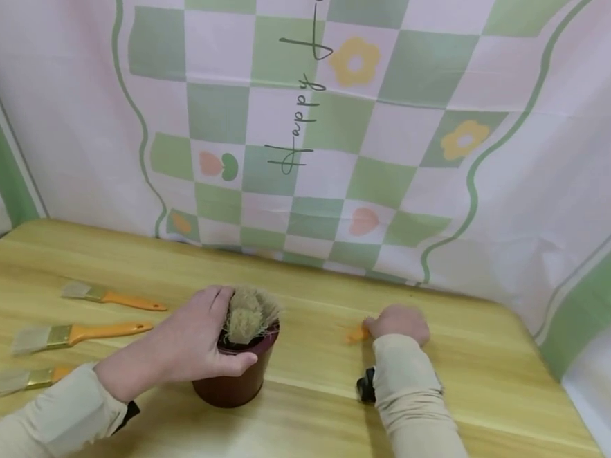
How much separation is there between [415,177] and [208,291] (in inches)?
13.47

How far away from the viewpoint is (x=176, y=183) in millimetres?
548

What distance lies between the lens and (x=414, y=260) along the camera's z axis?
2.059 ft

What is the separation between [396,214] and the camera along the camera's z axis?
55.4 centimetres

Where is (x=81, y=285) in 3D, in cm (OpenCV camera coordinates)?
(-38.2, 10.8, 51.5)

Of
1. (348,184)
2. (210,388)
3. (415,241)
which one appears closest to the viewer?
(210,388)

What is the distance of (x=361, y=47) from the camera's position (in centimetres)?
39.9

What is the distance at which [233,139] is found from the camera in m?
0.473

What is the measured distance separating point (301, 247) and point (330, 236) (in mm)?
59

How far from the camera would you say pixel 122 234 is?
0.654 m

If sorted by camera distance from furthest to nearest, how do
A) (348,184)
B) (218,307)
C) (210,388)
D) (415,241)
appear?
(415,241) → (348,184) → (210,388) → (218,307)

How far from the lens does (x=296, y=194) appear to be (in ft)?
1.767

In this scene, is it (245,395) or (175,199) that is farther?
(175,199)

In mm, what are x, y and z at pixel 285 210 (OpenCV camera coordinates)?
(-34, -34, 557)

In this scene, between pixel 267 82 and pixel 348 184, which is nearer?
pixel 267 82

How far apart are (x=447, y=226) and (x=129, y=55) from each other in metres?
0.536

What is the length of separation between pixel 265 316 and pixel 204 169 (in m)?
0.283

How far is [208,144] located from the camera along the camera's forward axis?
0.476 meters

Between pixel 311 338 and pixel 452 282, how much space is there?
0.982 feet

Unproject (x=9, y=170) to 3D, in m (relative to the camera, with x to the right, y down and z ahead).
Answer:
(-0.549, -0.121, 0.536)

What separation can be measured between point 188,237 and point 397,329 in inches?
16.73

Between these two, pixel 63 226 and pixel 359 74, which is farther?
pixel 63 226

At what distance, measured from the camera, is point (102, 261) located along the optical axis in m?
0.575
